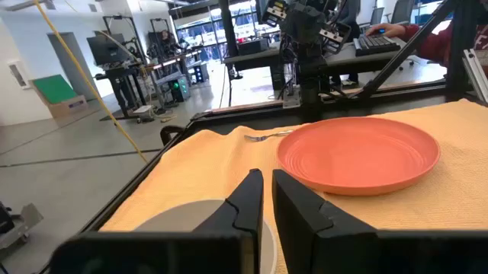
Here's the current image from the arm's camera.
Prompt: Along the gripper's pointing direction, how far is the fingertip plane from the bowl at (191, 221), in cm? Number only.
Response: 15.5

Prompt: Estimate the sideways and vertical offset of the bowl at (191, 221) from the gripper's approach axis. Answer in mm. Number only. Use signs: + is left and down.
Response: (78, 145)

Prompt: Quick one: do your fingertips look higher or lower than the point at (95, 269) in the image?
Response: higher

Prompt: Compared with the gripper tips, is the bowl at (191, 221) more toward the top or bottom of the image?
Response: bottom

